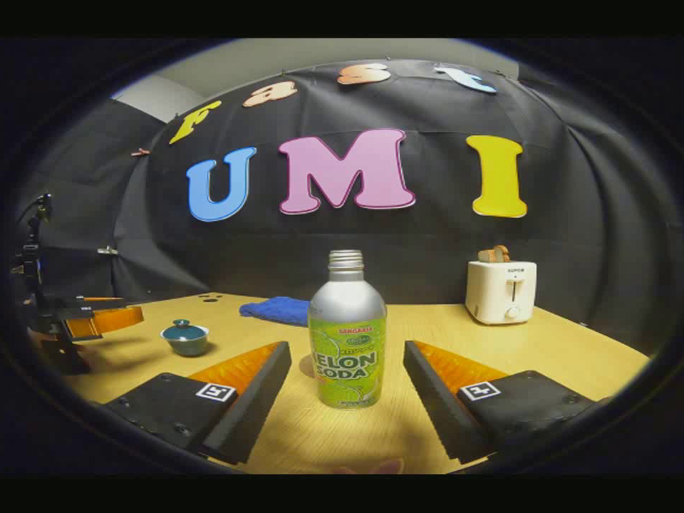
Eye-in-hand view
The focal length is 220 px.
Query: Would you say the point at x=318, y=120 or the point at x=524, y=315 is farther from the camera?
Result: the point at x=318, y=120
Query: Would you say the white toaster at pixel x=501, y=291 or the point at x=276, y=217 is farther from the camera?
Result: the point at x=276, y=217
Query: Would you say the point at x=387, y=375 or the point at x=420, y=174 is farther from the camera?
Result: the point at x=420, y=174
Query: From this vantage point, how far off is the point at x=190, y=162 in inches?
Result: 22.4 in
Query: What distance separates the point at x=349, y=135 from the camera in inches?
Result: 19.8 in
